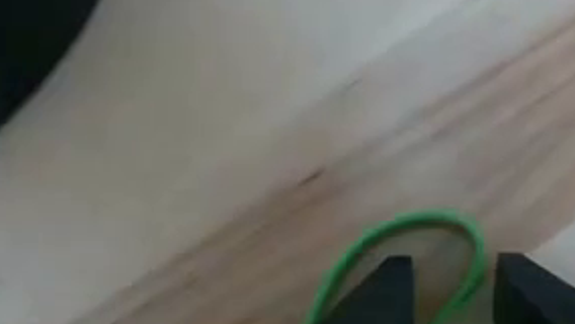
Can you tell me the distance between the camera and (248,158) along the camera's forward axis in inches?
4.64

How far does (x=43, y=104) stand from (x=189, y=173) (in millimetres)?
31

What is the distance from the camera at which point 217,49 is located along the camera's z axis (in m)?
0.122

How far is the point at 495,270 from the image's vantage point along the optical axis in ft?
0.343

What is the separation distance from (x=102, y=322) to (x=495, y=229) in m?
0.069

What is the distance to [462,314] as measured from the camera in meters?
0.105

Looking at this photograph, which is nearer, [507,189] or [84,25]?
[507,189]

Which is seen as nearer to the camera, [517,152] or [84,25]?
[517,152]

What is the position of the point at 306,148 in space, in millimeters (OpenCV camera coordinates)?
(4, -2, 116)

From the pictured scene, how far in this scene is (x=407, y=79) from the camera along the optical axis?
11.3 cm

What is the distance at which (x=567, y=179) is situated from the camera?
0.104m

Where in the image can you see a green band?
(478, 262)

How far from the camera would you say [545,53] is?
0.108 metres

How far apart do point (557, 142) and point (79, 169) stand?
0.277 ft

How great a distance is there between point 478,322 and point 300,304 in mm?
30

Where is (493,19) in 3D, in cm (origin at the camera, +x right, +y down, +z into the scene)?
(3.6, -2.5, 11.1)

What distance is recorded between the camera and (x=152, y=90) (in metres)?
0.124
